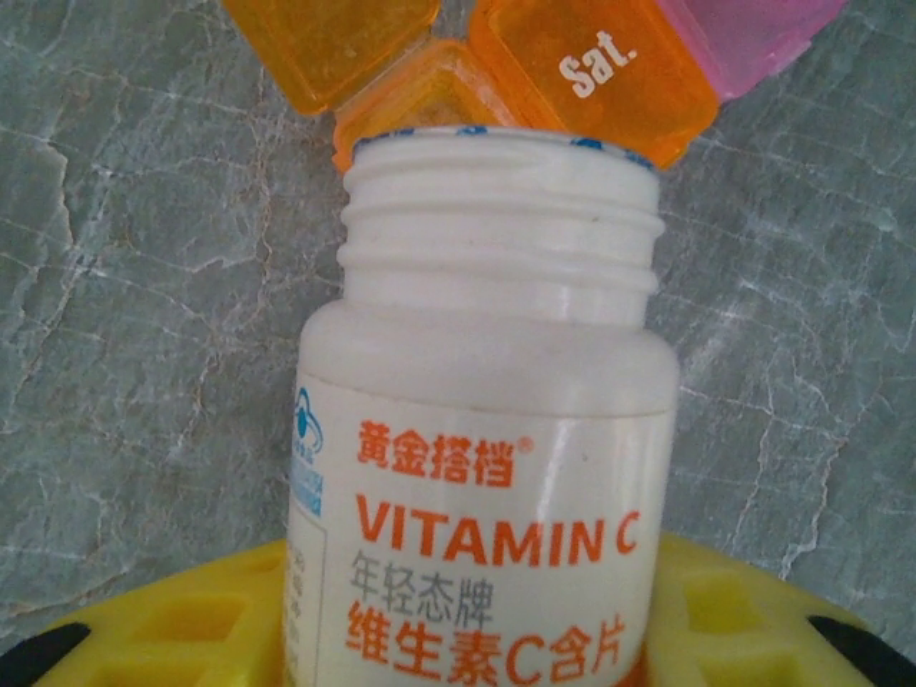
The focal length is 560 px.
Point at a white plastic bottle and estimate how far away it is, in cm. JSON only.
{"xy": [488, 390], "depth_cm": 5.1}
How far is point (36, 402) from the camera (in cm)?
10.7
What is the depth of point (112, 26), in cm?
10.2
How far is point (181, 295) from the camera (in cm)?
10.9
